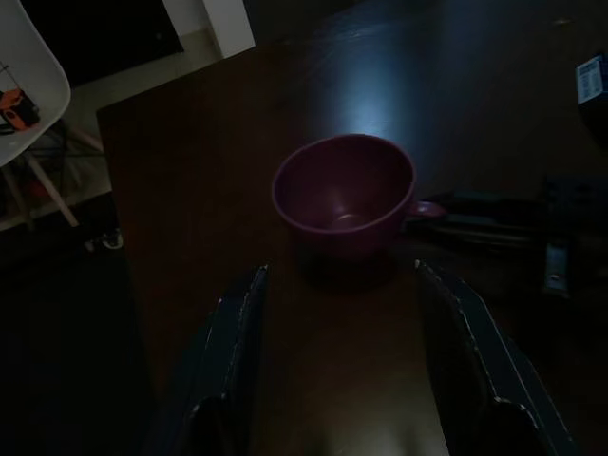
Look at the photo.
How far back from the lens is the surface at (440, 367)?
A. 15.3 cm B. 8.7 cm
B.
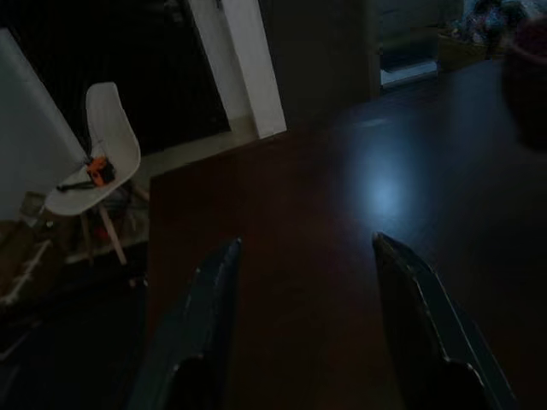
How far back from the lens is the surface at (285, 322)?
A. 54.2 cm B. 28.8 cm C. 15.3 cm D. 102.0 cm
B.
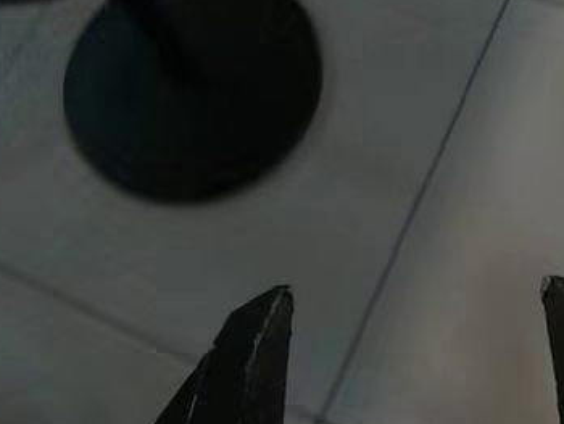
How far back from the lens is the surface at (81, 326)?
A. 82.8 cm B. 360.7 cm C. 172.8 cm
A.
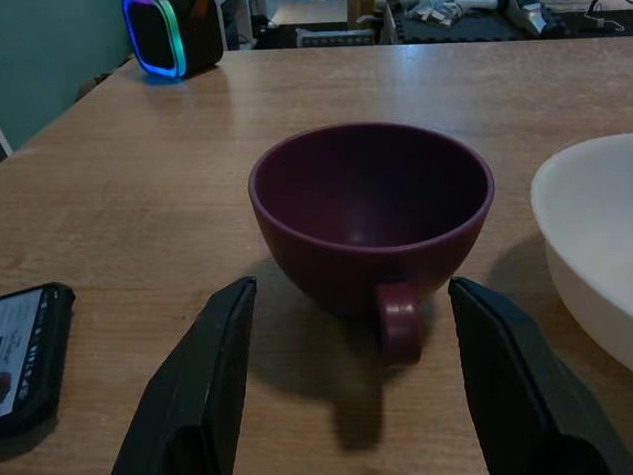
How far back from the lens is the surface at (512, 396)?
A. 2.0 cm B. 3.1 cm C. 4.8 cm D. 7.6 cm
D.
